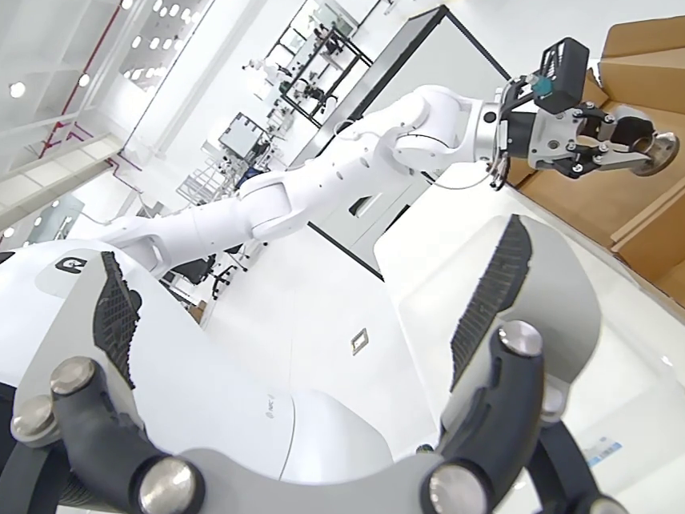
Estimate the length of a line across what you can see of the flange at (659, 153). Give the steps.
Actual size ≈ 5.3 cm
Endpoints: (643, 176), (674, 134)
Size in pixels = √((674 − 643)² + (176 − 134)²) = 52 px
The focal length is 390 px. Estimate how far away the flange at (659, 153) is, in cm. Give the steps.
Distance = focal length × actual size ÷ size in pixels = 390 × 5.3 ÷ 52 = 39.8 cm
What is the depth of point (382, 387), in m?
1.82
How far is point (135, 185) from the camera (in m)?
6.07
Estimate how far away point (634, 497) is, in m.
0.30
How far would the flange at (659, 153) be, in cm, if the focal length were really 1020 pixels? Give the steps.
Distance = focal length × actual size ÷ size in pixels = 1020 × 5.3 ÷ 52 = 104.0 cm
